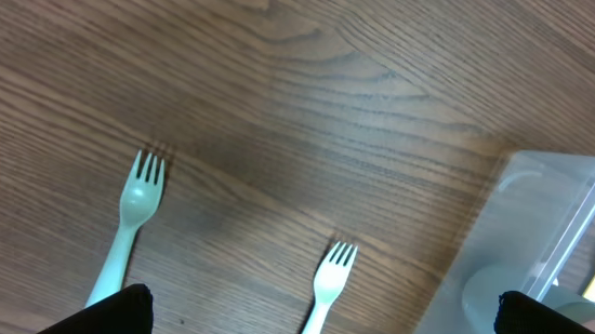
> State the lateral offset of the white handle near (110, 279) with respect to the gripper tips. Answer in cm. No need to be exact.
16 cm left
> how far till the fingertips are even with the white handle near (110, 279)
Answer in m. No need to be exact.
0.12 m
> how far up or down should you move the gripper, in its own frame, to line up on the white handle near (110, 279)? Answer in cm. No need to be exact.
11 cm down
